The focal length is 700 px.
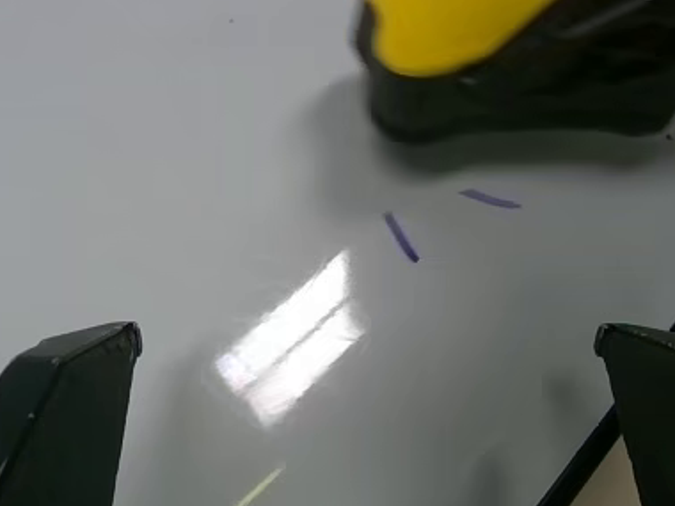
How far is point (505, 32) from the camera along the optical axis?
0.415 ft

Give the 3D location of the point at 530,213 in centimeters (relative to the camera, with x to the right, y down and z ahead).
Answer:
(4.3, -0.9, 15.8)

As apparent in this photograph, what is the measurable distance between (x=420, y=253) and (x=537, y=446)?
4.5cm

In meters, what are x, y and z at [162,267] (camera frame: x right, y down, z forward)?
(-0.035, 0.003, 0.137)

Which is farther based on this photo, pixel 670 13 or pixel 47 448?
pixel 670 13

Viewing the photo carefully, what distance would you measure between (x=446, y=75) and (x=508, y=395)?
0.201 feet

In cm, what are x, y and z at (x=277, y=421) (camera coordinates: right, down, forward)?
(-1.1, 3.1, 12.5)

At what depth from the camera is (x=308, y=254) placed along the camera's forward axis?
0.14m

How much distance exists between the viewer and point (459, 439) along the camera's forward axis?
5.07 inches

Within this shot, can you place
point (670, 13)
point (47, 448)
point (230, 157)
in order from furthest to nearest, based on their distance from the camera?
point (230, 157), point (670, 13), point (47, 448)

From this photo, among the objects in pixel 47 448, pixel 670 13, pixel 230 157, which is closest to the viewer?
pixel 47 448

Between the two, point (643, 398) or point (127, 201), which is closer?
point (643, 398)

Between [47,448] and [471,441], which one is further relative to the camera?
[471,441]

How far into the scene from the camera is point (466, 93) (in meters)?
0.13

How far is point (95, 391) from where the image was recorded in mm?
83

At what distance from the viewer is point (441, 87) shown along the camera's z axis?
0.425ft

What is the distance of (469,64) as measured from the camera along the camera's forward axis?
12.6 cm

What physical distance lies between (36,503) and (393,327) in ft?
0.28

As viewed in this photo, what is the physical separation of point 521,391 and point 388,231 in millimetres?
43

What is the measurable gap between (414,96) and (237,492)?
0.255 feet

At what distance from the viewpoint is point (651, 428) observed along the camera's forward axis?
9.1 centimetres

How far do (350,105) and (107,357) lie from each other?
0.315 ft

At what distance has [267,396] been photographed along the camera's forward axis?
128 millimetres
